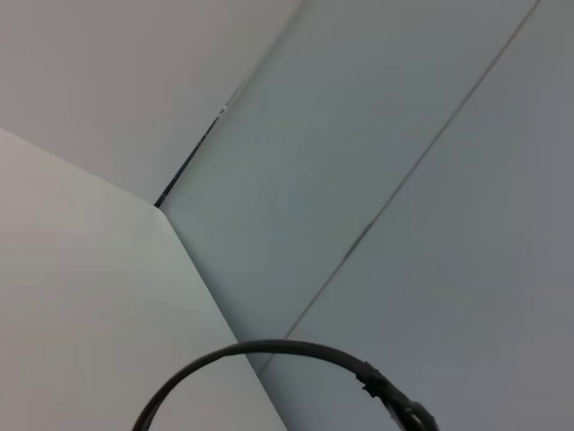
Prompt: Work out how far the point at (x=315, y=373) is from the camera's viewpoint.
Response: 21.0 in.

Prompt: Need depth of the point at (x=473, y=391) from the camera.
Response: Close to 16.5 in.

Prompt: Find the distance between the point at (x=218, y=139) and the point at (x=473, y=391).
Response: Close to 21.2 in.

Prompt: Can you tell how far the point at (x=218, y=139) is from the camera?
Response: Approximately 32.4 in.

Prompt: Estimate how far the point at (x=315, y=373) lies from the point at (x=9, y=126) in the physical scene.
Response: Straight line: 19.7 in.

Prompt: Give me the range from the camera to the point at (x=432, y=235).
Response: The point at (x=432, y=235) sits about 19.6 in away.

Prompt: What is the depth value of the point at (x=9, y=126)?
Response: 27.7 in from the camera.

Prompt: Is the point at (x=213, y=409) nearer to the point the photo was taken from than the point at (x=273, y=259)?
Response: Yep

